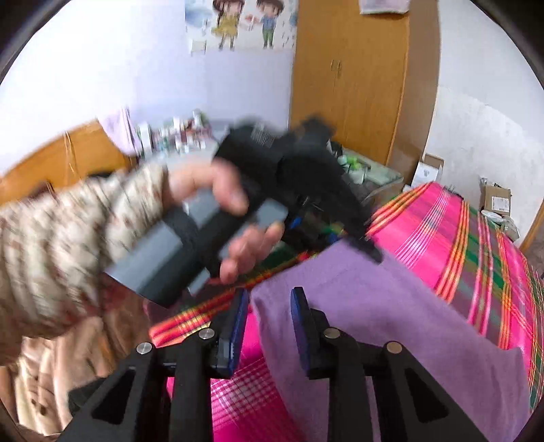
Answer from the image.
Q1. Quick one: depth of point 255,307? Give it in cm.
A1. Point 255,307 sits about 14.7 centimetres away.

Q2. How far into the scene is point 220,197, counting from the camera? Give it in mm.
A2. Roughly 126 millimetres from the viewpoint.

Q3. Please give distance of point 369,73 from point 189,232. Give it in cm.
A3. Estimated: 107.9 centimetres.

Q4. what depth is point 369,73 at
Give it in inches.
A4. Estimated at 26.5 inches.

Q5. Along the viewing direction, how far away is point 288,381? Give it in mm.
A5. Somewhere near 108 millimetres.

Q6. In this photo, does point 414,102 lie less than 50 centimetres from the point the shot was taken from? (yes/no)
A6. No.

